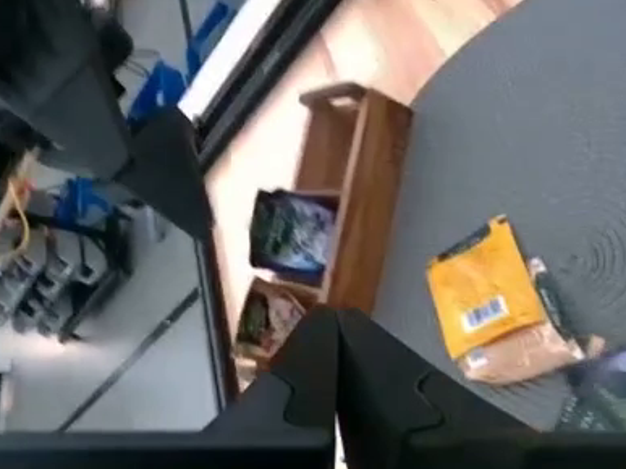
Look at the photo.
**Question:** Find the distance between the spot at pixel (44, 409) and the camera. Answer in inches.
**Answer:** 143.2 in.

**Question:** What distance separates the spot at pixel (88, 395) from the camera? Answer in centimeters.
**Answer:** 310.9 cm.

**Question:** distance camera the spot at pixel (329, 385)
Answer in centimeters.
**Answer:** 7.1 cm.

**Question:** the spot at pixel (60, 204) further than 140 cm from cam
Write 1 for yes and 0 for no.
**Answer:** 1

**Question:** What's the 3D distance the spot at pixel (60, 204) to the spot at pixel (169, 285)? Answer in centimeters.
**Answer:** 114.1 cm.

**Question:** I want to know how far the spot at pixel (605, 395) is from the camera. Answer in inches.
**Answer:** 10.7 in.

